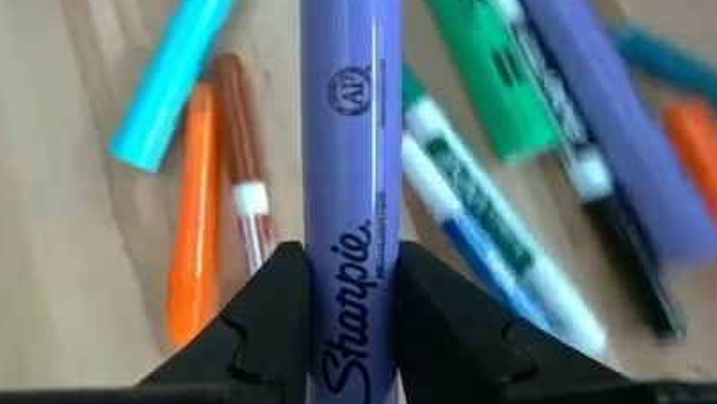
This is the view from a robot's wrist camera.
**The purple marker located at column 353, row 184 nearer to the lens than the surface at column 41, row 25? Write 1 for yes and 0 for no.**
1

**What's the camera depth reading for the surface at column 344, row 294? Answer in inches.**
Somewhere near 3.6 inches.

**What depth would a depth sensor at the camera report for the surface at column 306, row 397? Answer in inches.**
Looks like 3.7 inches.

